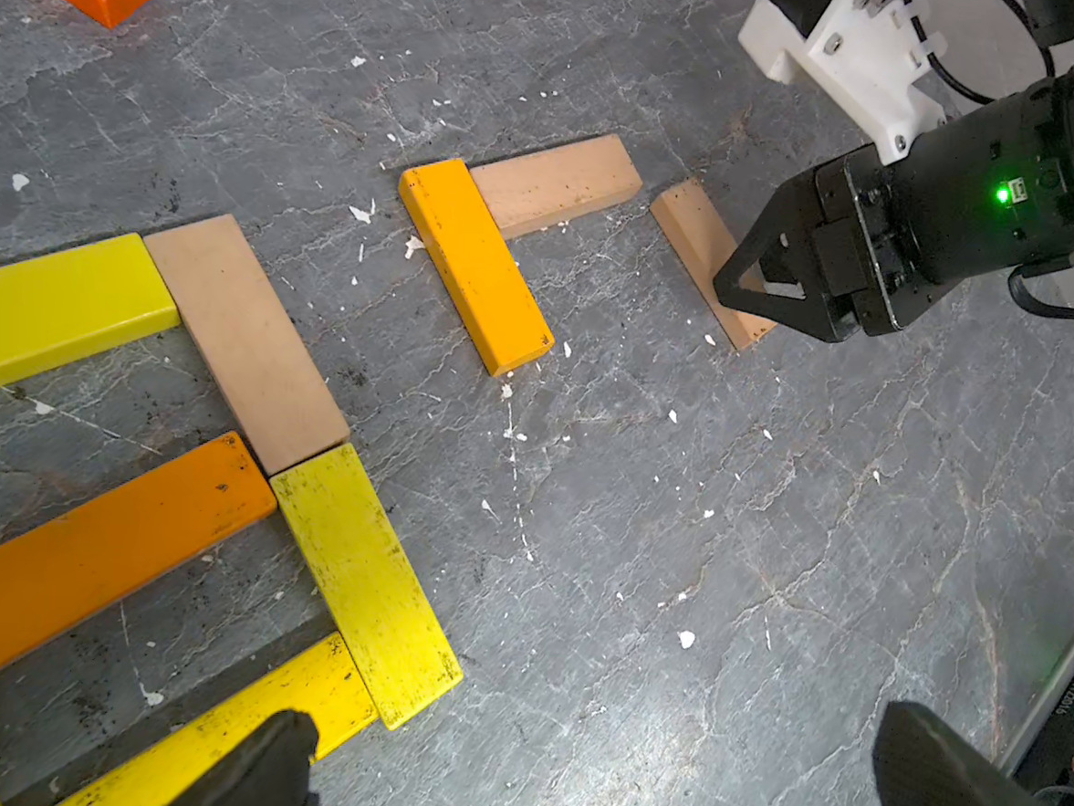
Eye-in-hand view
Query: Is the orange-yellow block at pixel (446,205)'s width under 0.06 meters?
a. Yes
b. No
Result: a.
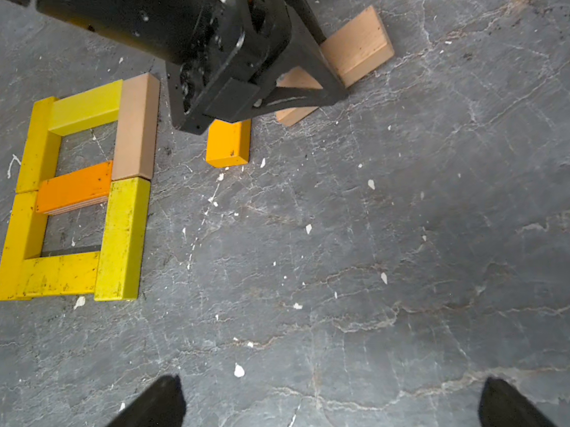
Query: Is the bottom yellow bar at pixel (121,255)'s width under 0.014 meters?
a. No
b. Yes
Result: a.
